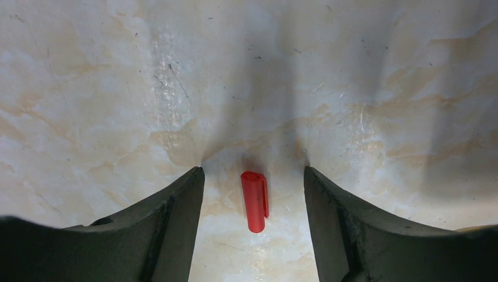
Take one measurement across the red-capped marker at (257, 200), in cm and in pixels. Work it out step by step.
True size ≈ 1.4 cm
Edges: (245, 203), (267, 199)
Size in the image = √((267 − 245)² + (203 − 199)²) = 22 px
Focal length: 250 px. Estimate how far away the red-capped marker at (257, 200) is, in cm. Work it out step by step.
Distance from the camera = focal length × true size / size in the image = 250 × 1.4 / 22 = 15.9 cm
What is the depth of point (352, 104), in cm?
13.1
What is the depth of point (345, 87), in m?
0.13
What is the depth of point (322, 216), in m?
0.11
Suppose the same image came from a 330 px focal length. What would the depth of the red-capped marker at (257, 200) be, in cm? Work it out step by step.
Distance from the camera = focal length × true size / size in the image = 330 × 1.4 / 22 = 21.0 cm
